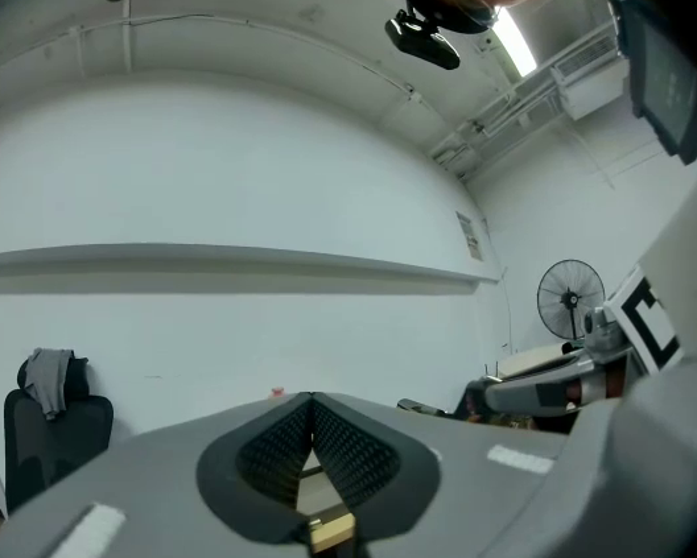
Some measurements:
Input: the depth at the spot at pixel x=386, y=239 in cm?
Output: 123.9
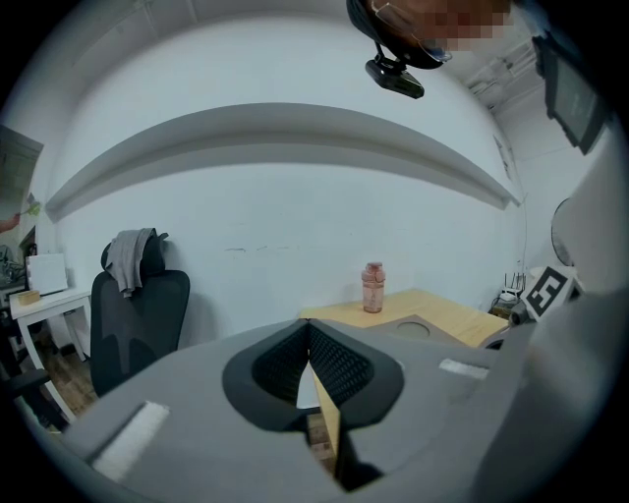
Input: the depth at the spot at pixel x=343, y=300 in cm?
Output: 61.3
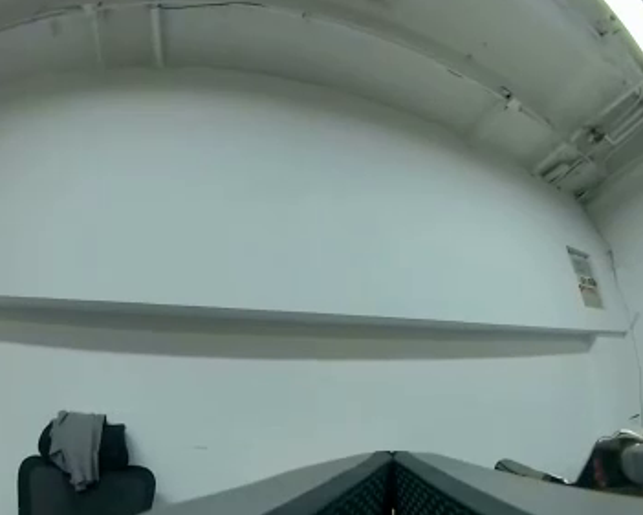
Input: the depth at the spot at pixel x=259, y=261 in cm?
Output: 116.0
